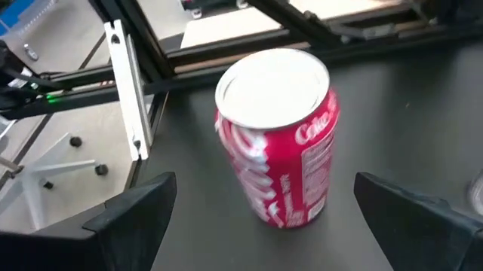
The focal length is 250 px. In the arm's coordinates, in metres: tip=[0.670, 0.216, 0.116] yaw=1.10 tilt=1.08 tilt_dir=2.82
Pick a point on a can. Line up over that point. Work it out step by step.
Can: at (277, 135)
Spot straight below the gripper: (293, 247)
Offset right in the image: about 0.008 m (as if seen from straight overhead; perspective puts the point's pixel left of the landing spot)
Offset up in the image: about 0.013 m
Image right, in the arm's axes = (cos(yaw), sin(yaw)) = (cos(1.10), sin(1.10)) = (0.454, 0.891)
Image up, in the arm's axes = (-sin(yaw), cos(yaw)) = (-0.891, 0.454)
Move = offset right * image right + offset up * image up = 0.008 * (0.454, 0.891) + 0.013 * (-0.891, 0.454) = (-0.008, 0.013) m
New position = tip + move = (0.670, 0.216) + (-0.008, 0.013) = (0.662, 0.229) m
Length of the move = sqrt((-0.008)^2 + 0.013^2) = 0.015 m
Lined up before the move (within 0.02 m)? 0.015 < 0.02, so yes
